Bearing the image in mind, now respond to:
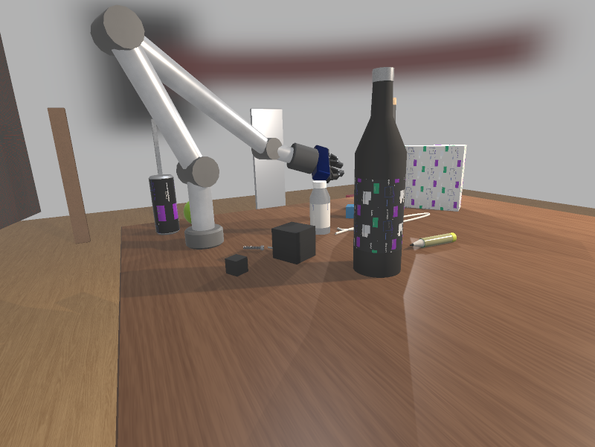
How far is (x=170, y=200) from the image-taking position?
2.502ft

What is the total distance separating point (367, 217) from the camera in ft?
1.640

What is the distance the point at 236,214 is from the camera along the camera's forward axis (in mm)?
962

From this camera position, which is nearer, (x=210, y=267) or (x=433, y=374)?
(x=433, y=374)

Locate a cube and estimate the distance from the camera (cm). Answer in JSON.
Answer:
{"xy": [294, 242], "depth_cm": 57.0}

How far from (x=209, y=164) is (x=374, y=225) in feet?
1.113

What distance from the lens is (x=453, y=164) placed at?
0.894 meters

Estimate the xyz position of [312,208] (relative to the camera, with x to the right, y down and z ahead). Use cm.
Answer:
(3.2, -3.3, 73.7)

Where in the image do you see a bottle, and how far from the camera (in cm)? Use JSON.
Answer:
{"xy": [320, 208], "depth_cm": 72.8}

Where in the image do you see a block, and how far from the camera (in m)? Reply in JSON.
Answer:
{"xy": [236, 264], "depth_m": 0.531}

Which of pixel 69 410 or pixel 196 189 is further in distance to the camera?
pixel 69 410

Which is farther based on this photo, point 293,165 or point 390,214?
point 293,165

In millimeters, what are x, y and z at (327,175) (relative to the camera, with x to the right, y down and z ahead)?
(84, -133, 936)

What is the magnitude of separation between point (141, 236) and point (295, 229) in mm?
397

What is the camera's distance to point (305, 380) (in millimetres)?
306

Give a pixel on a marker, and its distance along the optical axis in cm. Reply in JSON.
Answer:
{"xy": [435, 240], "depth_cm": 64.2}

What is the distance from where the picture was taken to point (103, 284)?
230.5cm

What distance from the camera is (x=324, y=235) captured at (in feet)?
2.430

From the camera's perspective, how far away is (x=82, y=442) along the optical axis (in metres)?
1.101

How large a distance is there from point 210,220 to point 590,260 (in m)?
0.676

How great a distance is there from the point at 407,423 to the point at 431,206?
775mm
